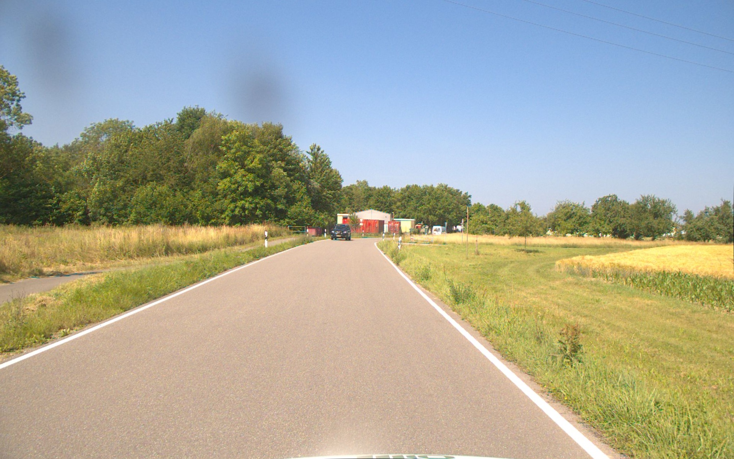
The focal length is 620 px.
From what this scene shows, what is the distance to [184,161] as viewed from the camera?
78.4 m

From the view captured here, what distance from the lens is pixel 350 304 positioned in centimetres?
1198

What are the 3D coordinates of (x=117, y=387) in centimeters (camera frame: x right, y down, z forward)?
(-242, 146, 585)

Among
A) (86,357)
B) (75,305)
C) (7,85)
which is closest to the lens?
(86,357)

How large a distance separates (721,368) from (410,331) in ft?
18.6

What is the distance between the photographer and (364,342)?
8.18m

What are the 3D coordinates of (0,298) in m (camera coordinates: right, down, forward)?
(-8.87, 1.65, 14.71)

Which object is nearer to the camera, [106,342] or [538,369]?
[538,369]

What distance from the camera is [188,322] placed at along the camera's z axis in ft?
31.8

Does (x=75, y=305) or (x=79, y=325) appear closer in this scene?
(x=79, y=325)

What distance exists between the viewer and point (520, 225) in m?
66.9

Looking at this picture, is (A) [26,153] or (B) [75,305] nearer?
(B) [75,305]

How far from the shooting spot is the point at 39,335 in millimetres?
8338

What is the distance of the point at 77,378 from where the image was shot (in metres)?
6.17

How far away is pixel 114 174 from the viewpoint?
74.0 metres

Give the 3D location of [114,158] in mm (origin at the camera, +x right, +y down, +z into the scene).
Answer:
(-30824, -7610, 73599)

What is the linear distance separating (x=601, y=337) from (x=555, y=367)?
833 cm

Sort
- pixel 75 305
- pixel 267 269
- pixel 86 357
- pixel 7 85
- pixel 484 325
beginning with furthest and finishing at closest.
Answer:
pixel 7 85
pixel 267 269
pixel 75 305
pixel 484 325
pixel 86 357

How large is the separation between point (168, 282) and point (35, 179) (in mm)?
57855

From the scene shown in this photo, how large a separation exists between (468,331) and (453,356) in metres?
2.03

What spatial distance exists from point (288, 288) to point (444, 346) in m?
7.53

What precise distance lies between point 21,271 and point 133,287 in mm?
10534

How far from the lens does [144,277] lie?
13.8m
